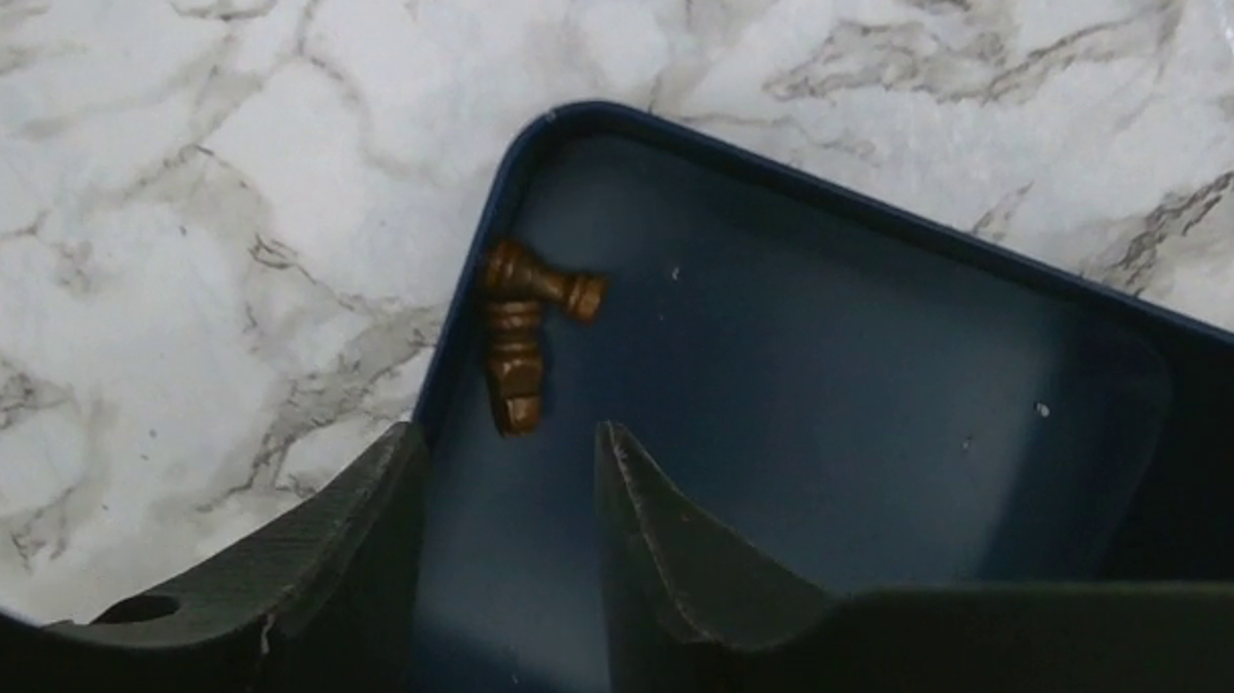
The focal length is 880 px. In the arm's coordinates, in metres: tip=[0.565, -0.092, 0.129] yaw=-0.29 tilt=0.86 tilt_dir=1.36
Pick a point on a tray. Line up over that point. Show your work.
Tray: at (933, 412)
Spot straight below the gripper: (554, 391)
Error right in the picture ≈ 0.104 m
Error up in the picture ≈ -0.005 m
Picture right, in the arm's axes = (cos(yaw), sin(yaw)) = (cos(-0.29), sin(-0.29)) = (0.958, -0.286)
Picture up, in the arm's axes = (-sin(yaw), cos(yaw)) = (0.286, 0.958)
Move = error right × picture right + error up × picture up = 0.104 × (0.958, -0.286) + (-0.005) × (0.286, 0.958) = (0.098, -0.035) m
Target = tip + move = (0.565, -0.092) + (0.098, -0.035) = (0.663, -0.127) m
Length of the move = √(0.098² + (-0.035)²) = 0.104 m
Already lined up (within 0.02 m)? 0.104 ≥ 0.02, so no
